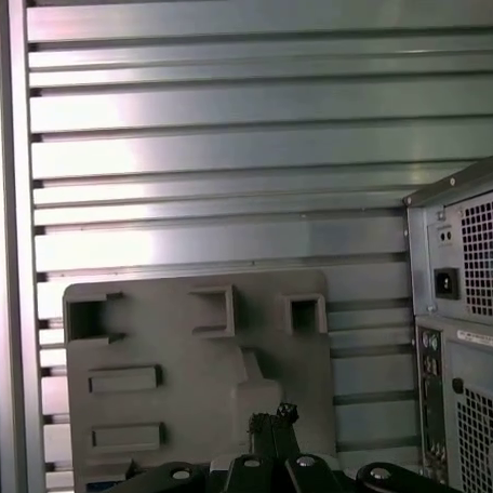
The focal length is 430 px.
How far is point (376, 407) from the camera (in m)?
0.36
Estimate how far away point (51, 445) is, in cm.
35.5
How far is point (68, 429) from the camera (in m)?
0.35
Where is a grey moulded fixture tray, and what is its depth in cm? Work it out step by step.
Position in the image: (174, 359)
Edges: (68, 391), (331, 374)
Span in the image = √((331 - 68)² + (391 - 374)²) = 264 px
Actual span ≈ 21.9 cm
Depth = focal length · actual span / span in the image = 430 · 21.9 / 264 = 35.7 cm
